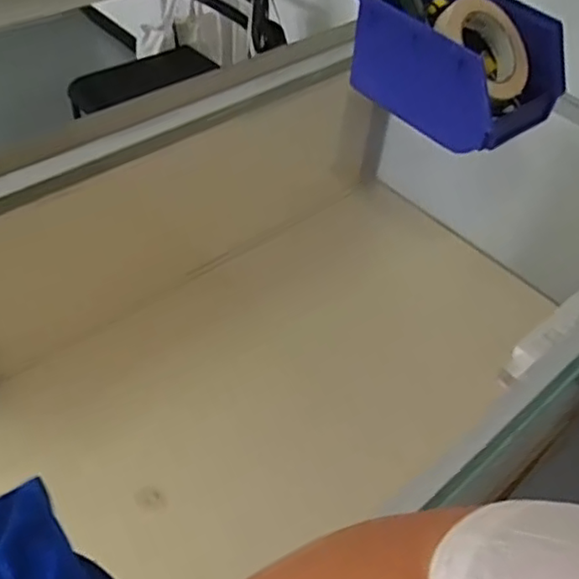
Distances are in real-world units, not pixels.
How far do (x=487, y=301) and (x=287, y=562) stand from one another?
30.98 inches

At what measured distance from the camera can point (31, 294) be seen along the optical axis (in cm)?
80.8

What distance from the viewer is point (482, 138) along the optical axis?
633 mm

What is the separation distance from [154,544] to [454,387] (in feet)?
1.845

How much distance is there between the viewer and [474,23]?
683mm

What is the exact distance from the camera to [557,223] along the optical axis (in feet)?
2.914

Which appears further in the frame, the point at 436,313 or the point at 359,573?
the point at 436,313

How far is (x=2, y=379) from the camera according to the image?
0.785 meters

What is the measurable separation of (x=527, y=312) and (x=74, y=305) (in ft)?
2.247

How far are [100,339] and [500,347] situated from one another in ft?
2.110

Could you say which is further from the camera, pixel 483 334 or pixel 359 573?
pixel 483 334

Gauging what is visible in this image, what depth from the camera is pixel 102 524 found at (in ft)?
2.702

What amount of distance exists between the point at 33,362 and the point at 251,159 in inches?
15.70

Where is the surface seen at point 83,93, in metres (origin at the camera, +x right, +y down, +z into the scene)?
(-0.557, -0.527, 1.706)

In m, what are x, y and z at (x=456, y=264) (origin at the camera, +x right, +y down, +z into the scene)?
(0.280, -0.041, 1.033)

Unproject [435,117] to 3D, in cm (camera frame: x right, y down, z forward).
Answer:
(15.7, -18.4, 67.4)

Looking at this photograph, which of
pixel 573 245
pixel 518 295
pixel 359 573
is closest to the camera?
pixel 359 573

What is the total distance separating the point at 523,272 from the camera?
98.0cm

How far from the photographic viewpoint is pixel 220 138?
849 mm

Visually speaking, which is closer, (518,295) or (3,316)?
(3,316)

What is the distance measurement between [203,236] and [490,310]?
0.490m

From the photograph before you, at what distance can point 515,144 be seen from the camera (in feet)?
2.924

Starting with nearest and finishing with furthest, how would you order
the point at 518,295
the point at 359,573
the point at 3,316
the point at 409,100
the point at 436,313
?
the point at 359,573 < the point at 409,100 < the point at 3,316 < the point at 518,295 < the point at 436,313
